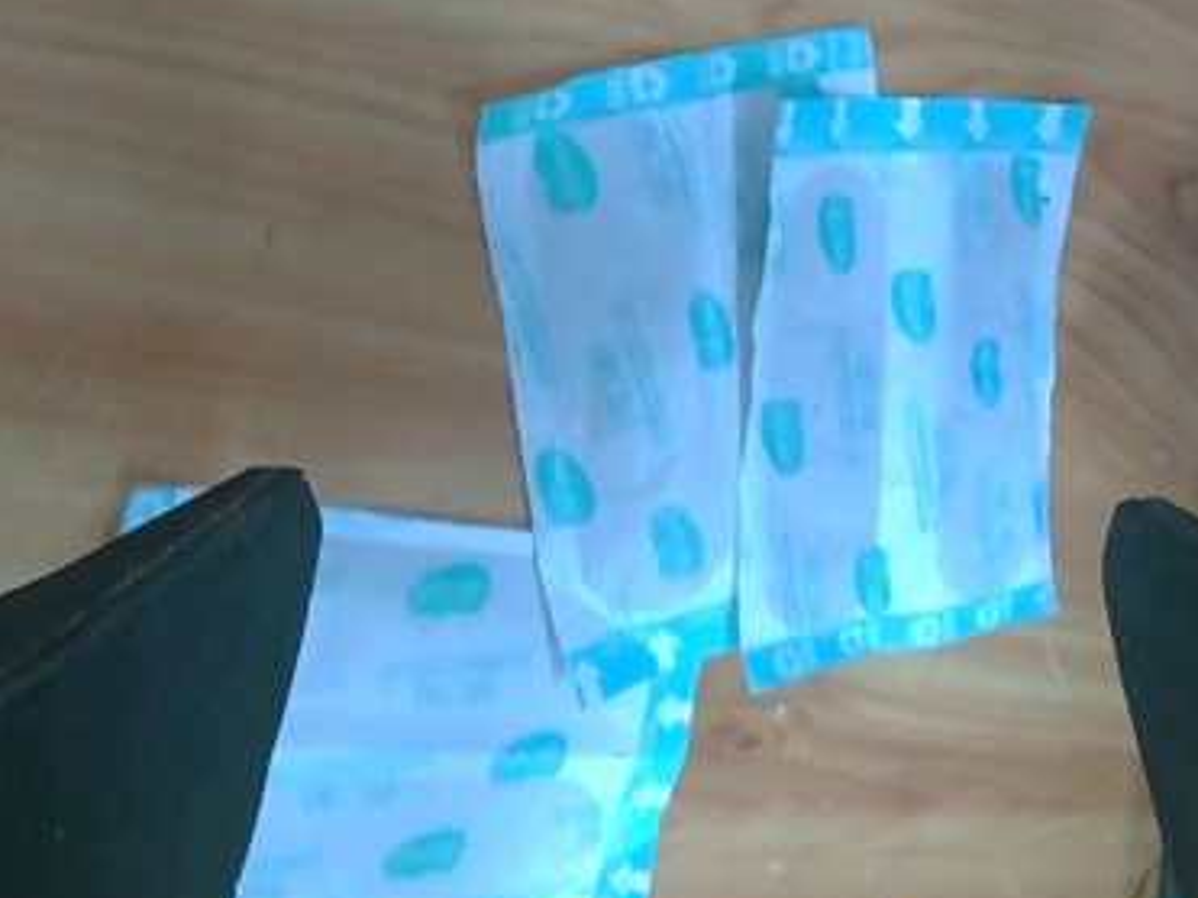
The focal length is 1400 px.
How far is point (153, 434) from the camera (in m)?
0.168
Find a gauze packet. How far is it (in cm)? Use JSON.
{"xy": [460, 818], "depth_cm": 19.7}
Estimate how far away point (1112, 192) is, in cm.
23.7
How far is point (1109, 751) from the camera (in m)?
0.264
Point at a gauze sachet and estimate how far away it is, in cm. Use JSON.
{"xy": [899, 550], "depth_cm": 22.3}
